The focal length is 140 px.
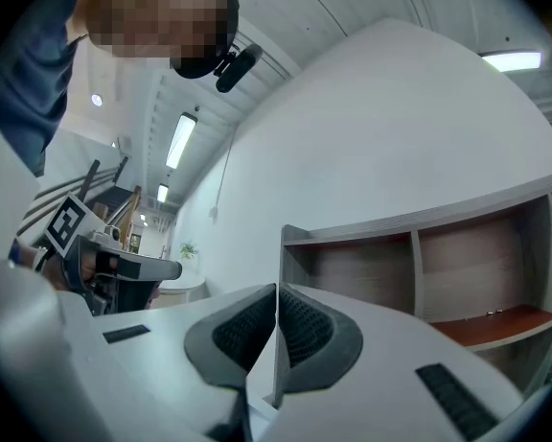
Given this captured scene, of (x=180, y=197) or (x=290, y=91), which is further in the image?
(x=180, y=197)

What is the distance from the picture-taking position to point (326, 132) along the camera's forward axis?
55.1 cm

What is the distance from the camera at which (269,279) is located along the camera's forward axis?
58.8cm

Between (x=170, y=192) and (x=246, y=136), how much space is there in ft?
11.239

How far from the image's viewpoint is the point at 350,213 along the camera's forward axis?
40.9 cm

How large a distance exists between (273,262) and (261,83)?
5.538 ft

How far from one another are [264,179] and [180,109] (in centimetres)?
174.6

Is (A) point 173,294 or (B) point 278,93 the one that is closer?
(A) point 173,294

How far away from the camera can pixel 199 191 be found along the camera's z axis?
2128mm

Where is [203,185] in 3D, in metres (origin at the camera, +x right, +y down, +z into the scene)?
(-1.097, -0.530, 2.028)

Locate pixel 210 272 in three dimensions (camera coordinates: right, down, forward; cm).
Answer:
(-51.6, 40.9, 105.8)

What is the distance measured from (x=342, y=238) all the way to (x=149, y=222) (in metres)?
7.181

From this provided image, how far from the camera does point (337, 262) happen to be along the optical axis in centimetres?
39.9

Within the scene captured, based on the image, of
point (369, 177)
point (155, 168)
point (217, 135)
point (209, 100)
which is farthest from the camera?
point (155, 168)

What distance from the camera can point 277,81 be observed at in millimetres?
1115

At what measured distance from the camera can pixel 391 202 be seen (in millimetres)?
325

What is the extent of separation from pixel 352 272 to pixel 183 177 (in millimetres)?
3495

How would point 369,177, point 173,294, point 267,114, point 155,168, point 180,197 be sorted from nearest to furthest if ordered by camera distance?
point 369,177 < point 173,294 < point 267,114 < point 155,168 < point 180,197

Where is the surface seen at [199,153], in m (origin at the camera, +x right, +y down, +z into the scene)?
(-1.295, -1.124, 2.152)

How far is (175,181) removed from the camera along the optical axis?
2.947 m

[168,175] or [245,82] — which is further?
[168,175]

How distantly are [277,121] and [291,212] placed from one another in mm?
738

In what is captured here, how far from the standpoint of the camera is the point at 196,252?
1391 millimetres
